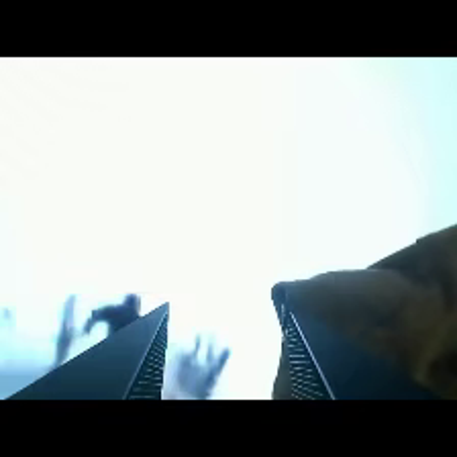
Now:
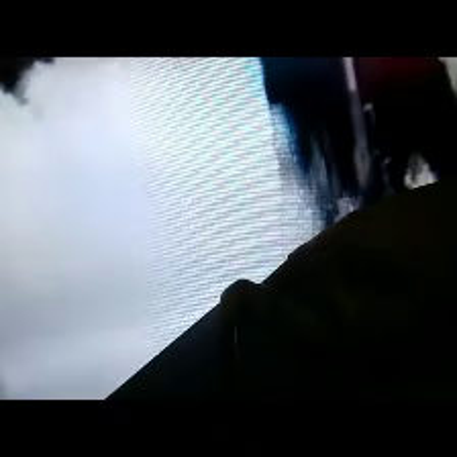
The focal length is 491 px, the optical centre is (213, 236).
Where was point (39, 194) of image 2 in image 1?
[208, 107]
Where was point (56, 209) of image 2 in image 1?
[219, 124]
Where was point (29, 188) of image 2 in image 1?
[200, 99]
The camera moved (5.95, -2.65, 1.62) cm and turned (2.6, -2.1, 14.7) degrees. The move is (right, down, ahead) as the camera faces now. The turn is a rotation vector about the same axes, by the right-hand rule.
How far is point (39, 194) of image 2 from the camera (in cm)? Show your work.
In image 1: (208, 107)
Lens distortion: small
With the camera's turn undone = (208, 107) rotated by (-2.6, 2.1, -14.7) degrees = (196, 134)
Parallax in x = 196 - 39 = 157 px
Pixels from centre = 196 - 213 = -17 px
Depth = (focal length × move right - pixels from centre × move ahead) / parallax = (491 × 5.95 - (-17) × 1.62) / 157 = (2921.45 - (-27.54)) / 157 = 2948.99 / 157 = 18.8 cm
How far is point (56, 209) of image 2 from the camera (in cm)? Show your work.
In image 1: (219, 124)
Lens distortion: small
With the camera's turn undone = (219, 124) rotated by (-2.6, 2.1, -14.7) degrees = (211, 147)
Parallax in x = 211 - 56 = 155 px
Pixels from centre = 211 - 213 = -2 px
Depth = (focal length × move right - pixels from centre × move ahead) / parallax = (491 × 5.95 - (-2) × 1.62) / 155 = (2921.45 - (-3.24)) / 155 = 2924.69 / 155 = 18.9 cm
